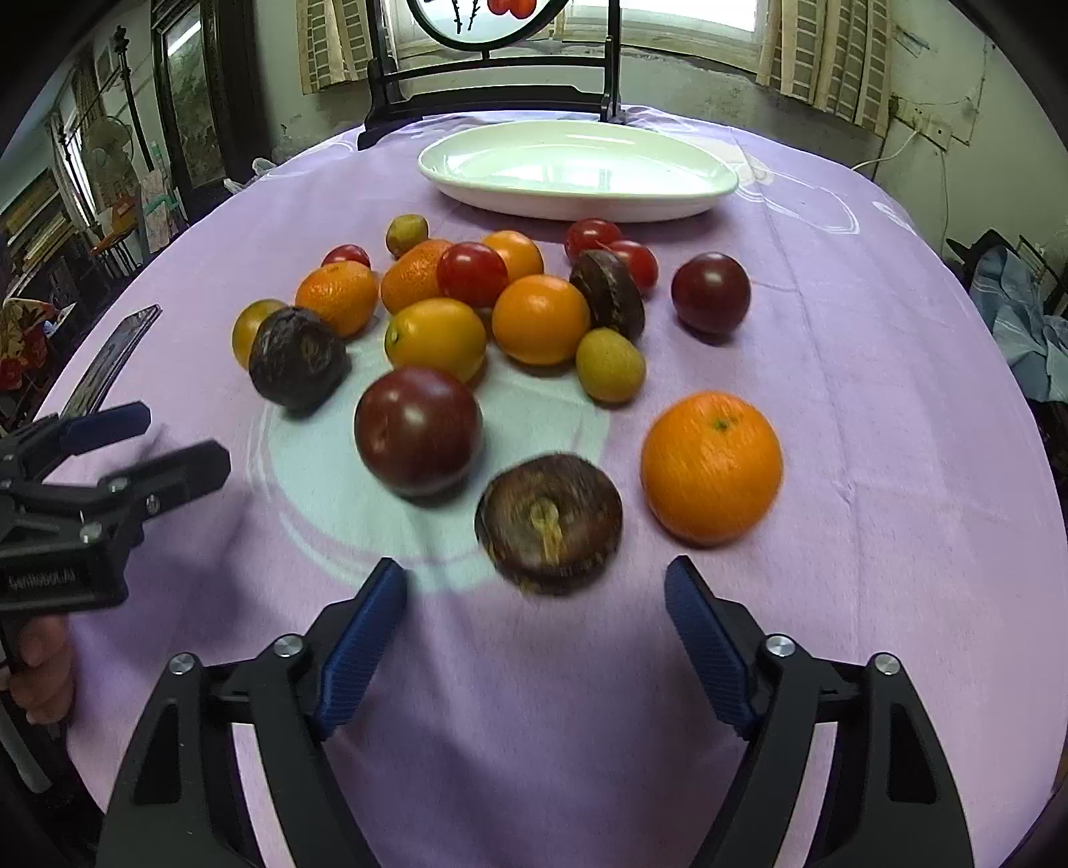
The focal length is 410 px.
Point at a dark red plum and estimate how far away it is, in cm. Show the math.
Pixel: (418, 430)
Endpoints: (417, 368), (417, 498)
Apparent span = 498 - 368 = 130 px
Physical span ~ 3.9 cm
Depth = focal length * physical span / apparent span = 410 * 3.9 / 130 = 12.3 cm
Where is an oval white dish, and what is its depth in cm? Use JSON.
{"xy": [573, 170], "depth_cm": 29.2}
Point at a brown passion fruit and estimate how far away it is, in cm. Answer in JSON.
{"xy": [548, 525], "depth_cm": 11.1}
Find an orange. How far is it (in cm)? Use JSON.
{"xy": [711, 465], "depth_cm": 10.3}
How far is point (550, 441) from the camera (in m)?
0.149
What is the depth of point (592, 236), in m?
0.193
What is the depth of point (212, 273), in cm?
25.0
